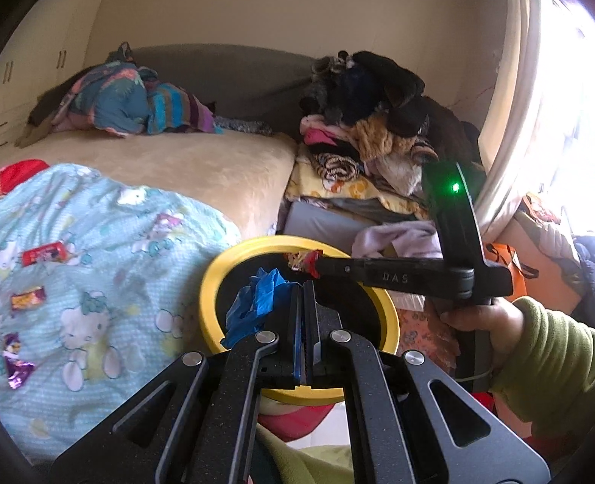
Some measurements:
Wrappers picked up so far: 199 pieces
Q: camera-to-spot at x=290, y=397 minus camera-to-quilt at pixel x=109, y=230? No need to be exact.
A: -11 cm
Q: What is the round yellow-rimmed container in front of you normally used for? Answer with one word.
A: Storage
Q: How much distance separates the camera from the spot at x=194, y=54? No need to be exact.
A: 119 cm
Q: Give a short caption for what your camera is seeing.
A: Gripper at work in a cluttered bedroom
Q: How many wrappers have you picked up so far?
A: 199 pieces
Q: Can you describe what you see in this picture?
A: A gripper is held over a round yellow-rimmed container in a messy bedroom, with a bed, heaped clothes, a light blue cartoon-print cover with small shiny wrappers on it, and a bright window on the right.
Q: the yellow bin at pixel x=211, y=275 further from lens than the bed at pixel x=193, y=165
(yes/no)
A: no
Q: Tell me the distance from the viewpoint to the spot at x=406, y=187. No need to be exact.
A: 89 cm
